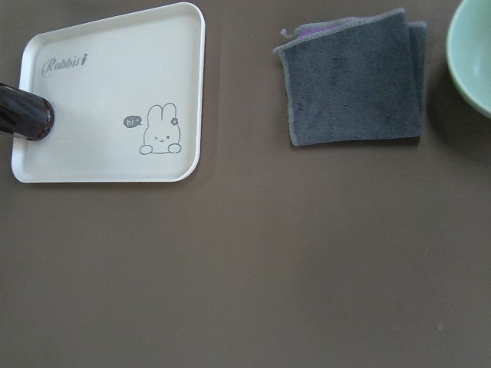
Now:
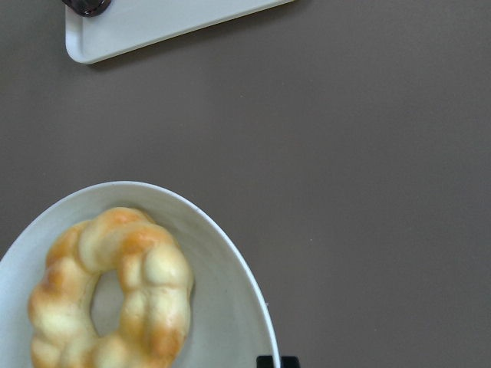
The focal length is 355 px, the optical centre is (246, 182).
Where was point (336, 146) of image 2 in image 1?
[189, 310]
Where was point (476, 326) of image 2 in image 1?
out of view
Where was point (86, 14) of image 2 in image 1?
[29, 140]
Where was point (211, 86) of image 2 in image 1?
[112, 231]
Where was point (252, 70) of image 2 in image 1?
[142, 228]
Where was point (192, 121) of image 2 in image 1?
[95, 256]
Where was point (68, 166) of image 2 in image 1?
[4, 263]
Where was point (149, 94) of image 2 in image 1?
[68, 222]
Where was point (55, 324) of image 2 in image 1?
out of view
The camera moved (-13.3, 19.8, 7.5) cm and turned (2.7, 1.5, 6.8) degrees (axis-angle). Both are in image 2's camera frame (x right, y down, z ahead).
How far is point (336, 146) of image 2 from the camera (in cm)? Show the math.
Match in image 1: (189, 310)
Lens distortion: small
Corrected for the turn = (189, 310) rotated by (-2.7, -1.5, -6.8) degrees = (195, 336)
Disparity in y = 336 - 146 = 190 px
Pixels from centre = 336 - 182 = 154 px
Depth = (focal length * move down - pixels from centre * move ahead) / disparity = (355 * 19.8 - 154 * 7.5) / 190 = (7029 - 1155) / 190 = 5874 / 190 = 30.9 cm
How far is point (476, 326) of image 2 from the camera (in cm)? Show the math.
Match in image 1: out of view, so can't triangulate
Depth: about 25.7 cm
